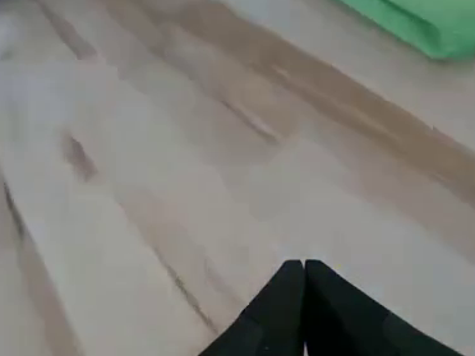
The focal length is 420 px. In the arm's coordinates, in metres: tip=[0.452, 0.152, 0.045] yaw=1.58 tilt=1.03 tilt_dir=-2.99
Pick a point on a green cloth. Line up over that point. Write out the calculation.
Green cloth: at (452, 15)
Where the gripper would land: (329, 344)
Offset right in the image ≈ 0.079 m
Offset up in the image ≈ 0.155 m
Image right, in the arm's axes = (cos(yaw), sin(yaw)) = (cos(1.58), sin(1.58)) = (-0.009, 1.000)
Image up, in the arm's axes = (-sin(yaw), cos(yaw)) = (-1.000, -0.009)
Move = offset right * image right + offset up * image up = 0.079 * (-0.009, 1.000) + 0.155 * (-1.000, -0.009) = (-0.156, 0.078) m
New position = tip + move = (0.452, 0.152) + (-0.156, 0.078) = (0.296, 0.230) m
Distance to move = sqrt((-0.156)^2 + 0.078^2) = 0.174 m
Lined up before the move (within 0.02 m)? 0.174 >= 0.02, so no
